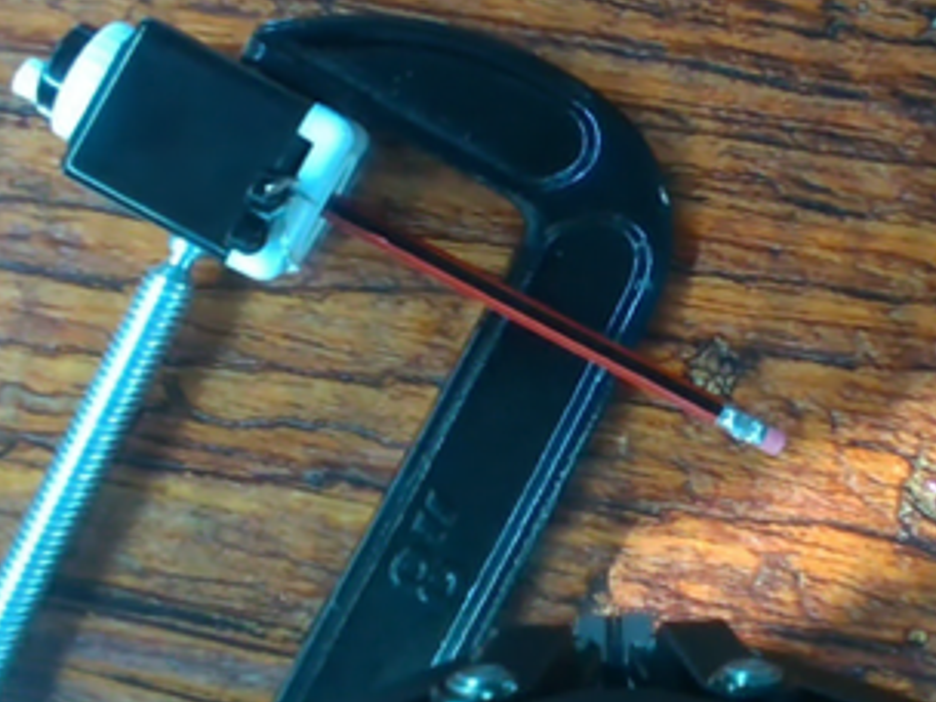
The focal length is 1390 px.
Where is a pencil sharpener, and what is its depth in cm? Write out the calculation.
Pixel: (207, 146)
Endpoints: (50, 59), (321, 210)
Size in pixels = √((321 - 50)² + (210 - 59)²) = 310 px
Actual size ≈ 7.7 cm
Distance from the camera = focal length × actual size / size in pixels = 1390 × 7.7 / 310 = 34.5 cm
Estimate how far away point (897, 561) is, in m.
0.429
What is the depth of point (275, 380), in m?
0.416
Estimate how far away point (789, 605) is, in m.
0.427
